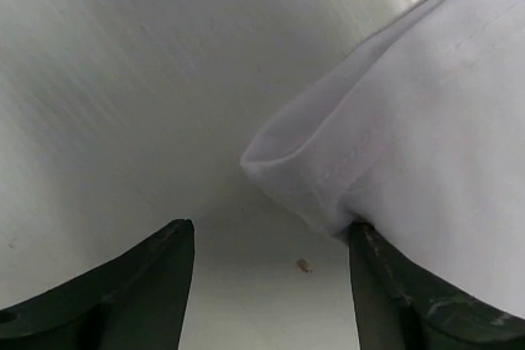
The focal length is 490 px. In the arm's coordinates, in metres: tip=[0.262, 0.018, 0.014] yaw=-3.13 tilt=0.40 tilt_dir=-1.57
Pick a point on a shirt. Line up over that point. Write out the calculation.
Shirt: pixel (494, 124)
Where the gripper would land: (269, 225)
Offset right in the image ~ 0.062 m
Offset up in the image ~ 0.036 m
Image right, in the arm's axes = (cos(yaw), sin(yaw)) = (cos(-3.13), sin(-3.13)) = (-1.000, -0.012)
Image up, in the arm's axes = (-sin(yaw), cos(yaw)) = (0.012, -1.000)
Move = offset right * image right + offset up * image up = 0.062 * (-1.000, -0.012) + 0.036 * (0.012, -1.000) = (-0.062, -0.037) m
Target = tip + move = (0.262, 0.018) + (-0.062, -0.037) = (0.200, -0.019) m
Length of the move = sqrt((-0.062)**2 + (-0.037)**2) = 0.072 m
Lined up already (within 0.02 m)? 0.072 >= 0.02, so no
